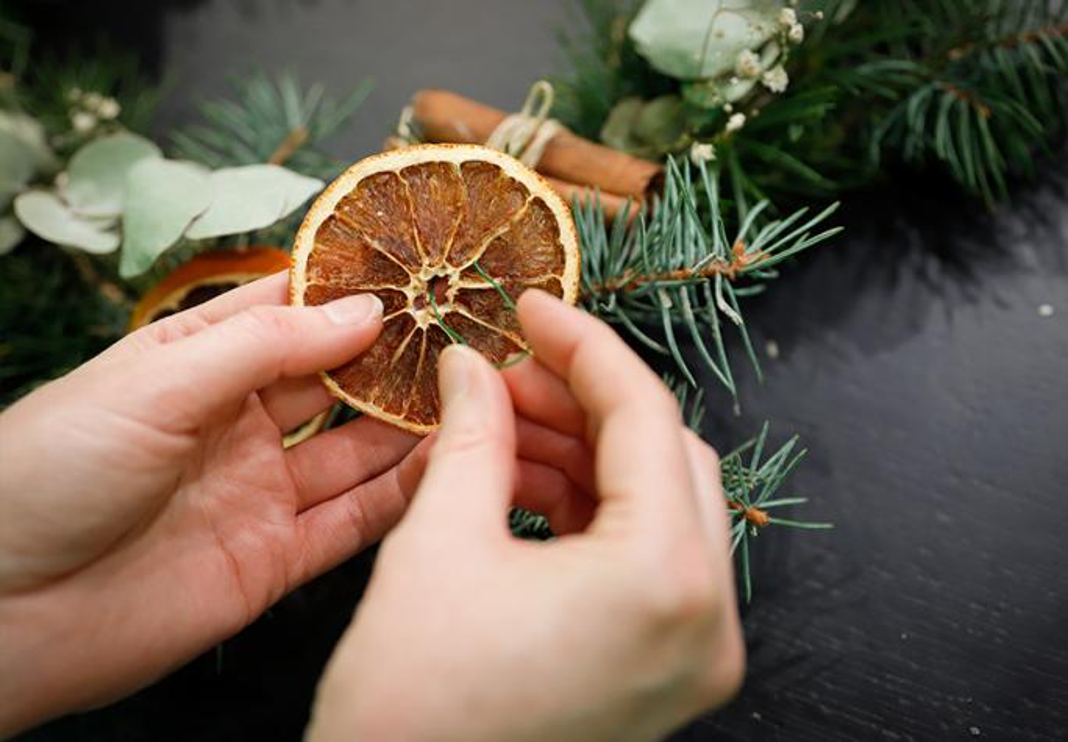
the spruce sprig at <686, 266> z-depth (metres): 0.265
depth to pixel <292, 533> (metres): 0.284
farther from viewpoint the cinnamon stick at <556, 156> vs the dried orange slice at <431, 264>: cinnamon stick
